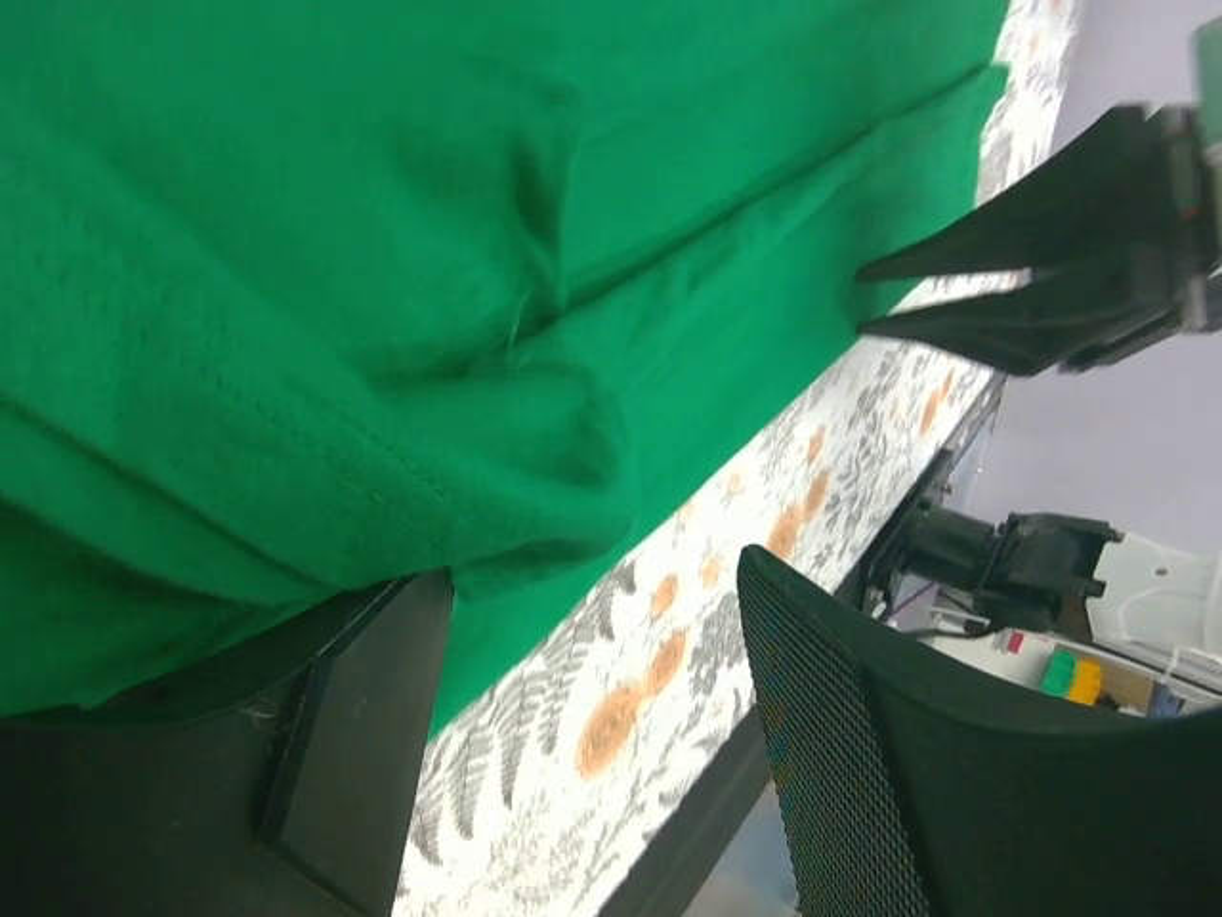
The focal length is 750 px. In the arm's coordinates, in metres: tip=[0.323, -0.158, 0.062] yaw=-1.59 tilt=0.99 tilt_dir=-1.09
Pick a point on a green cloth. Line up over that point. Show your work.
Green cloth: pixel (384, 287)
Going straight down, the gripper lands at: (558, 542)
Error right in the image ≈ -0.010 m
Error up in the image ≈ 0.050 m
Image right, in the arm's axes = (cos(yaw), sin(yaw)) = (cos(-1.59), sin(-1.59)) = (-0.019, -1.000)
Image up, in the arm's axes = (-sin(yaw), cos(yaw)) = (1.000, -0.019)
Move = error right · image right + error up · image up = -0.010 · (-0.019, -1.000) + 0.050 · (1.000, -0.019) = (0.050, 0.009) m
Goal = tip + move = (0.323, -0.158) + (0.050, 0.009) = (0.373, -0.149) m
Distance to move = √(0.050² + 0.009²) = 0.051 m
Lined up already (within 0.02 m)? 0.051 ≥ 0.02, so no
